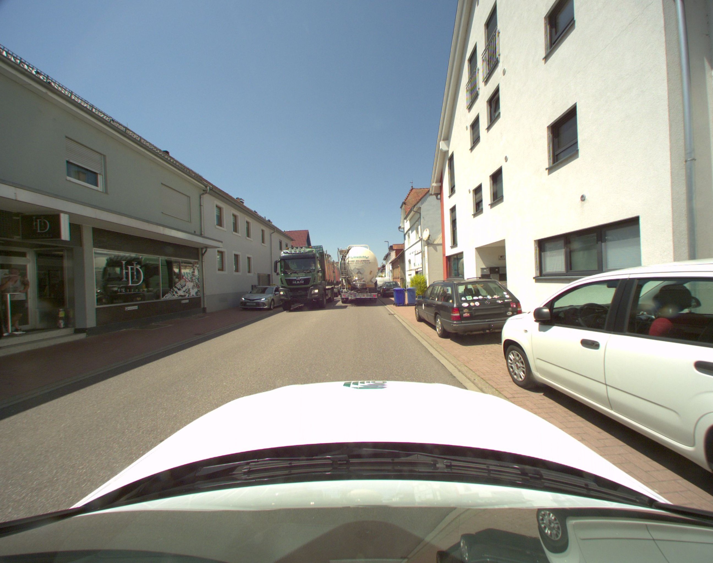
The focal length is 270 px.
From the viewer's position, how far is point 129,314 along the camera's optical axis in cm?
958

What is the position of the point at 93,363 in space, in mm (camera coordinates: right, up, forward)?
(-5755, -1763, 5727)

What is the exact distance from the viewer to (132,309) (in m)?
9.71

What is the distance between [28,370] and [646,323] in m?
9.40

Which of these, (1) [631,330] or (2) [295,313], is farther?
(2) [295,313]

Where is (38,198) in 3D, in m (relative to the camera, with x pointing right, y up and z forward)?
(-7.37, 1.83, 6.09)

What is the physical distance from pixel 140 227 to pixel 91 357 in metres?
4.55

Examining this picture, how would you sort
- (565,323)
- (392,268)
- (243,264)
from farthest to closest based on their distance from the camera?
1. (392,268)
2. (243,264)
3. (565,323)

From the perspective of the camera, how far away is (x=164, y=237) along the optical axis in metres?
10.4

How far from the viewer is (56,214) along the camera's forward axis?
6704mm

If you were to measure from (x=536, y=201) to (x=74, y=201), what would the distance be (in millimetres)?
12414

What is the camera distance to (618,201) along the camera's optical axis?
5195 mm

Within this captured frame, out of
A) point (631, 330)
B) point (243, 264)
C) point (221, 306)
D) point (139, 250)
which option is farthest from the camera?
point (243, 264)

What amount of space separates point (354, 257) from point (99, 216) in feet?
37.0

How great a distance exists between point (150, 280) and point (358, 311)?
36.4 feet

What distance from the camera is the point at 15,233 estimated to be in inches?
256

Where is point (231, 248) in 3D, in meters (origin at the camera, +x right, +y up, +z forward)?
(-8.50, 2.05, 17.45)

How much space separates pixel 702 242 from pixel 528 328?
3785 mm

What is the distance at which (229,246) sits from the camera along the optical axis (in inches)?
677

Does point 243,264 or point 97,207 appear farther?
point 243,264

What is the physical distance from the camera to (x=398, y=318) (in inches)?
428

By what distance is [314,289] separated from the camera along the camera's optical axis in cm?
1519

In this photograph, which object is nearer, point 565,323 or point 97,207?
point 565,323
